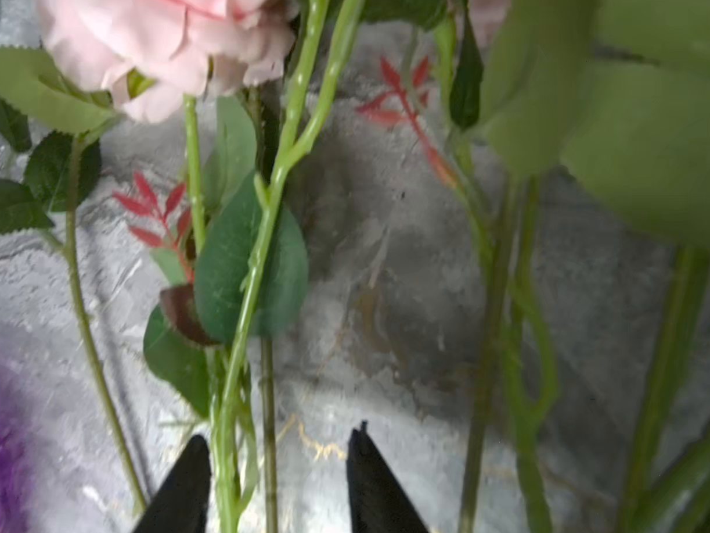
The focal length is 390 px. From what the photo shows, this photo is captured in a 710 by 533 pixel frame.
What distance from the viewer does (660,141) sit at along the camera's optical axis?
9.3 cm

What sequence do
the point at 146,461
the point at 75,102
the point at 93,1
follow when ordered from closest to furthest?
the point at 93,1, the point at 75,102, the point at 146,461

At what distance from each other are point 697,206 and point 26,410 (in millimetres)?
249

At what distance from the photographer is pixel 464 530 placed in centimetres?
14.6

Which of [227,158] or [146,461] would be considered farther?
[146,461]

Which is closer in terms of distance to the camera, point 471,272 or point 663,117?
point 663,117

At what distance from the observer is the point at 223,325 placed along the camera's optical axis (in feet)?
0.373

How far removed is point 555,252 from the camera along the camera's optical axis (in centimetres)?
14.6

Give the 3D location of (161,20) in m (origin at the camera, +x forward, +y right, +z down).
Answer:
(0.094, -0.053, -0.063)

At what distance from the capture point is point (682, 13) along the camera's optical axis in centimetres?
8.6

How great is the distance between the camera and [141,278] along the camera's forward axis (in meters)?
0.160

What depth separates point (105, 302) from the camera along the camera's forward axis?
0.531 ft

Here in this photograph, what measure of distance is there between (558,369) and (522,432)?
0.107ft

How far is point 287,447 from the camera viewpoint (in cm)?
15.3

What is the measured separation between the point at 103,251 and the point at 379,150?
13.1 cm

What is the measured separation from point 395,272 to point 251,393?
0.071m

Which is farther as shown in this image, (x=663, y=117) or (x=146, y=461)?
(x=146, y=461)

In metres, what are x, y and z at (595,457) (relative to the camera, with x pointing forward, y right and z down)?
(0.144, 0.072, 0.054)

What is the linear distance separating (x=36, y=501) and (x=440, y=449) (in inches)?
7.05

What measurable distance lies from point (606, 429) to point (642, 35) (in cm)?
10.7

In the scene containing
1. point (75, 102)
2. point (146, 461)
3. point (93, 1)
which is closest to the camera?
point (93, 1)

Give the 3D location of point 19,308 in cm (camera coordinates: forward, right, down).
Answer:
(16.6, -16.5, 2.0)

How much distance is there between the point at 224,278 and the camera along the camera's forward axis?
0.114 meters
